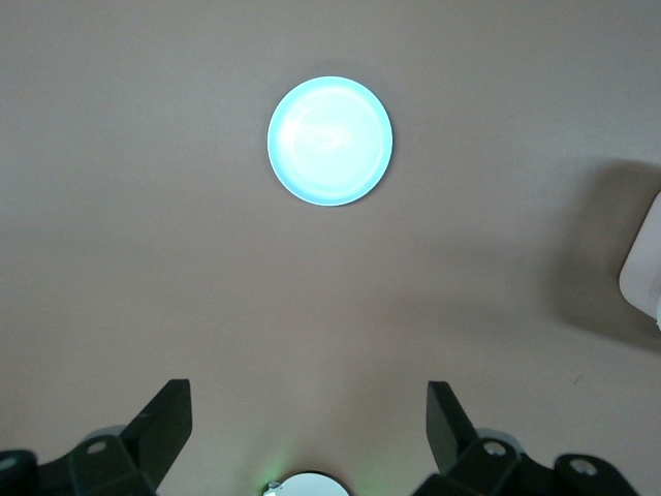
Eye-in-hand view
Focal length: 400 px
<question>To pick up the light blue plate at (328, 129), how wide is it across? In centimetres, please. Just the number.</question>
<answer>18</answer>
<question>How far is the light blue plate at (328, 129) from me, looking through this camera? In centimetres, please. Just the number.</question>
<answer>59</answer>
